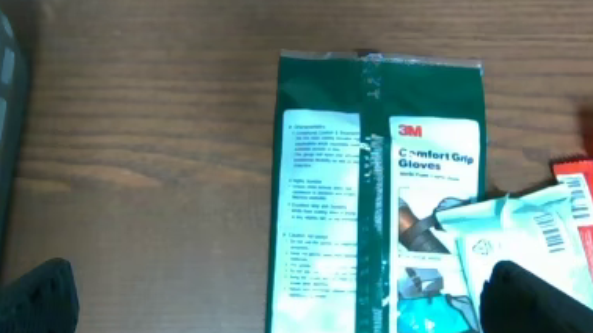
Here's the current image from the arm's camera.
### Is the green packet near (381, 132) horizontally offset to the right of the gripper?
Options: No | Yes
Yes

### gripper goes 9.4 centimetres forward, fingertips short of the green packet near (381, 132)?
Options: Yes | No
Yes

